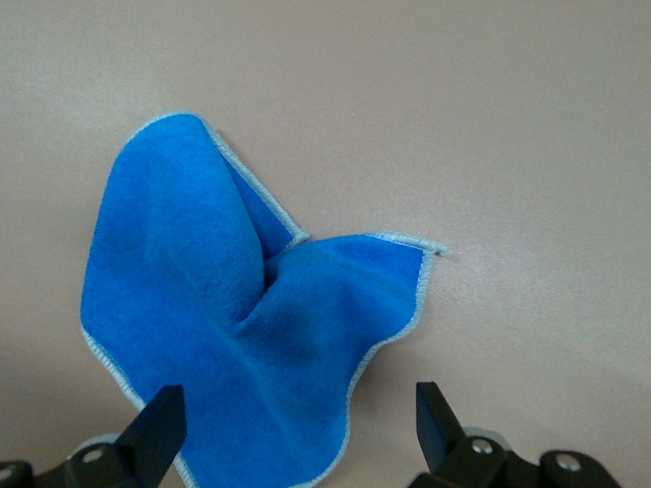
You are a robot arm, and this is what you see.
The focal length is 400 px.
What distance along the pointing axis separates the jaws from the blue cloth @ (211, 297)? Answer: 1.9 centimetres.
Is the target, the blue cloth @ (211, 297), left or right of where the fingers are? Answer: Left, as far as I can tell.
